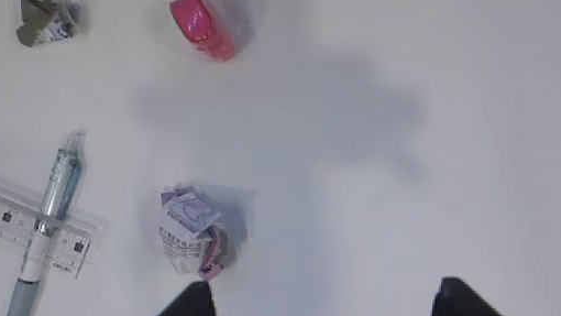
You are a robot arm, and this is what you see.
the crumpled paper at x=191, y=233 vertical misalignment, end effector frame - 77 millimetres down.
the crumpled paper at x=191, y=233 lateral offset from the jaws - 68 millimetres left.
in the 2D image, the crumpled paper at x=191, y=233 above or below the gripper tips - Above.
